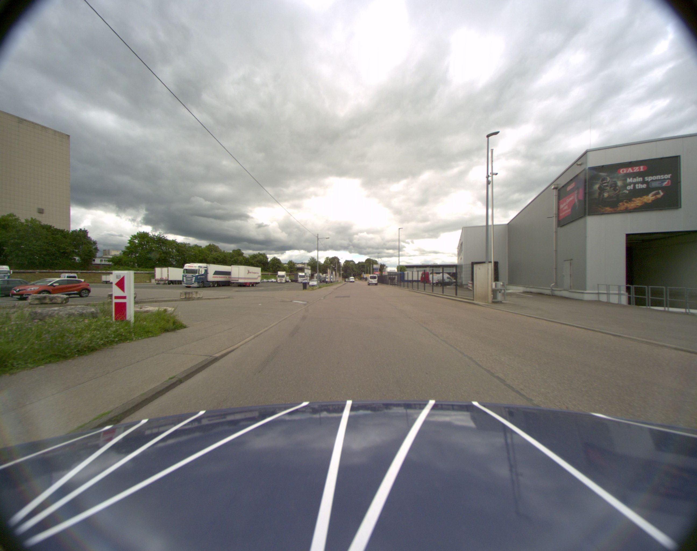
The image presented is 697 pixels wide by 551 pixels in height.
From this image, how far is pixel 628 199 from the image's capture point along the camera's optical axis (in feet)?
48.1

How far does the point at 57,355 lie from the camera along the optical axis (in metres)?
4.01

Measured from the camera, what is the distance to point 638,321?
847cm

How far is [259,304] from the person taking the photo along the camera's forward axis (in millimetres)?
15254

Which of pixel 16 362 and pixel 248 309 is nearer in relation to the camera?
pixel 16 362

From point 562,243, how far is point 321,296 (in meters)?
19.9

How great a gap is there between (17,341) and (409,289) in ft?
96.9

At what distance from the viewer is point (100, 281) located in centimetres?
6670

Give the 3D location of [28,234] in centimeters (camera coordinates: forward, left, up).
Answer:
(6307, 8270, 1128)

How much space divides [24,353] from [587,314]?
1607 cm

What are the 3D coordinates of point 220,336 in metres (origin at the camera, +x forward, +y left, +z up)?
(6.89, 3.65, -1.64)

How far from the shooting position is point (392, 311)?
11.7m

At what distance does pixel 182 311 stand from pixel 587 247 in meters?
23.6

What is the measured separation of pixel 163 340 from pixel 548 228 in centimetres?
2764

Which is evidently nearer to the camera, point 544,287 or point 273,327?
point 273,327

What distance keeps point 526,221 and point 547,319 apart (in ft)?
80.2

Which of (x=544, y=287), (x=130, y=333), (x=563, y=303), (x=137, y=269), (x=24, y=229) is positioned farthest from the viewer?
(x=137, y=269)

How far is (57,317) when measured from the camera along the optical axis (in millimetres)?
5625

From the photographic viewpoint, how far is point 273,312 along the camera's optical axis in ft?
39.6

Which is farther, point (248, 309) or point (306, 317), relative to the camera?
point (248, 309)

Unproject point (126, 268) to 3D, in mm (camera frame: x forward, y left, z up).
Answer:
(76449, 69783, 3152)

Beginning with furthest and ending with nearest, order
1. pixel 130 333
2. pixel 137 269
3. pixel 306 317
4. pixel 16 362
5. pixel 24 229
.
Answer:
pixel 137 269, pixel 24 229, pixel 306 317, pixel 130 333, pixel 16 362

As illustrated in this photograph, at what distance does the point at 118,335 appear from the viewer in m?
5.48
